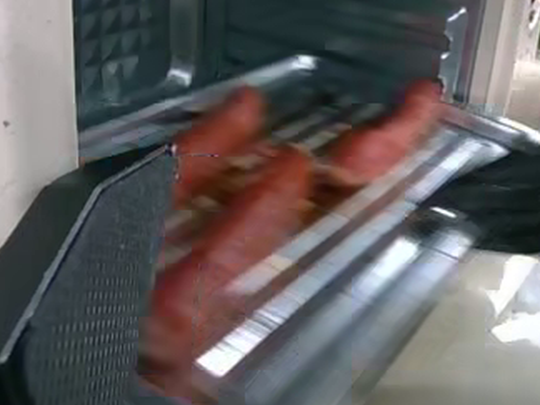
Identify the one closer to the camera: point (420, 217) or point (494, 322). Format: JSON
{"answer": "point (420, 217)"}
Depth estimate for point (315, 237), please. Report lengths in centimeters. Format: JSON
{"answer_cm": 24.0}
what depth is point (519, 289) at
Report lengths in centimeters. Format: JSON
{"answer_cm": 38.4}
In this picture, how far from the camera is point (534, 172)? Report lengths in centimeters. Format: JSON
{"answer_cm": 25.7}
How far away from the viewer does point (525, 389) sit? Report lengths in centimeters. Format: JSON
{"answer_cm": 30.9}
